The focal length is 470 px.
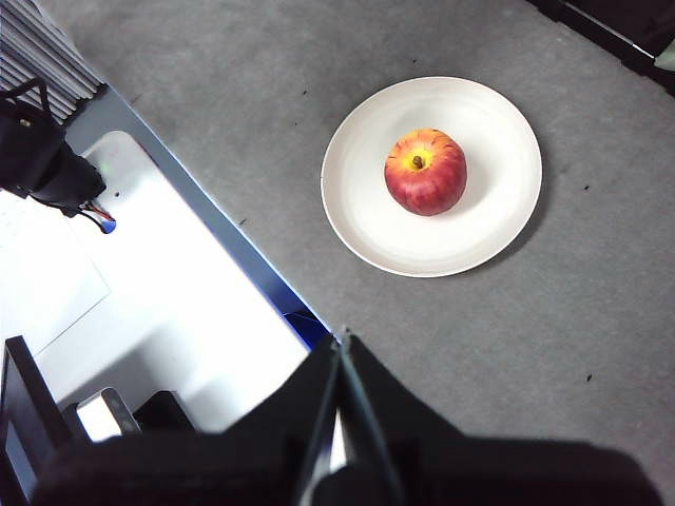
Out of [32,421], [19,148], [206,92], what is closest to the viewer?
[32,421]

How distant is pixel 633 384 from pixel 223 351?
1.156 feet

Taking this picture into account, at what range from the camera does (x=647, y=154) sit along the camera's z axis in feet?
1.387

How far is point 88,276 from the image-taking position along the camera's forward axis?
0.511m

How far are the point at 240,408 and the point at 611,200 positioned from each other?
1.244 feet

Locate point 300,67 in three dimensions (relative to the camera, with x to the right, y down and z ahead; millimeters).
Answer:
(-51, -206, 533)

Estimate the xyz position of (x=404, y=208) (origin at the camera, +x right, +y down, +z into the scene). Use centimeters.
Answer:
(5.3, -3.9, 42.8)

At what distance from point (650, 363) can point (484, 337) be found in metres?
0.126

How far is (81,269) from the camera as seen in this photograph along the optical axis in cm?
51.5

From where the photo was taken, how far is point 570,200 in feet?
1.402

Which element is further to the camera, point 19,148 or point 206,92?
point 206,92

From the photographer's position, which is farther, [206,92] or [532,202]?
[206,92]

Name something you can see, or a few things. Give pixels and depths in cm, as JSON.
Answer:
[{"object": "apple", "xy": [426, 171], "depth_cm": 39.4}]

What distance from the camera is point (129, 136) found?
55.9cm

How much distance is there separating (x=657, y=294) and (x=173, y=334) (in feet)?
1.423

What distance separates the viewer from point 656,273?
1.292ft

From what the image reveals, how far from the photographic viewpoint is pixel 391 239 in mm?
448

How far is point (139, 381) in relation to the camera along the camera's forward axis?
1.520ft
